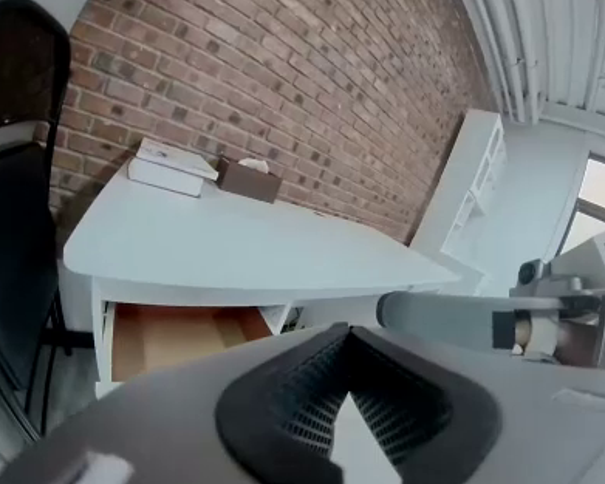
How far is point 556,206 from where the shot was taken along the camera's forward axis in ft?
5.307

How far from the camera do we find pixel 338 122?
3.117 feet

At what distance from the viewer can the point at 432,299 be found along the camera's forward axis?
0.379ft

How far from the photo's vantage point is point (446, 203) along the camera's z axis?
4.924 ft

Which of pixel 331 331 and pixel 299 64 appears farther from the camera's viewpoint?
pixel 299 64

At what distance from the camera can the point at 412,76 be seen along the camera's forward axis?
1.026 meters

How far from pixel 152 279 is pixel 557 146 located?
348.2 cm

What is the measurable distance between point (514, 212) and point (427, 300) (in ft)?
9.683

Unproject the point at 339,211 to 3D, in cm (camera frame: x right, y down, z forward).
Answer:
(19.4, -16.3, 121.4)

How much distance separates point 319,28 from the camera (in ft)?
2.261

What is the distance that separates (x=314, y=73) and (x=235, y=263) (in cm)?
82.9

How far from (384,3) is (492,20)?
119.0cm

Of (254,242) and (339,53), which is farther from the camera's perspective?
(339,53)

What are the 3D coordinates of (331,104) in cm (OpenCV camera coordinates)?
(11.1, -59.1, 89.2)

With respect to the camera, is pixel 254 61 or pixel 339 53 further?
pixel 339 53

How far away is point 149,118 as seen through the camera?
607mm

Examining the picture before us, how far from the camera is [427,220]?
5.237 ft
